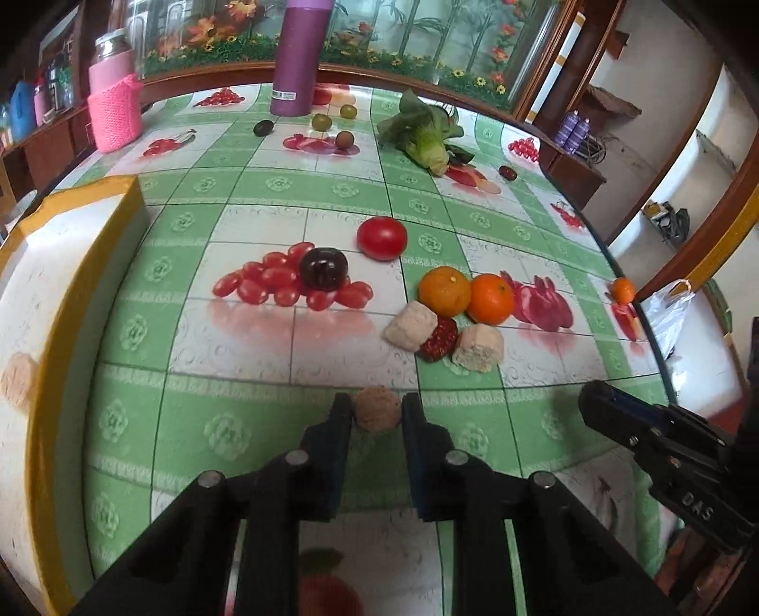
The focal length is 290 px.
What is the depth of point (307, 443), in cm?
8.7
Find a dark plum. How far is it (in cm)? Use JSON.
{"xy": [325, 269], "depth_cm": 15.7}
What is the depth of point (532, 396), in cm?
16.8
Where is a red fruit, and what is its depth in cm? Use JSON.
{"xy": [439, 339], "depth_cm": 15.2}
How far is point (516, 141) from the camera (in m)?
0.434
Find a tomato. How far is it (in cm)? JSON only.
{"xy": [382, 238], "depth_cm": 17.6}
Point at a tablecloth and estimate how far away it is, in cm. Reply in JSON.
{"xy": [266, 190], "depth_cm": 21.1}
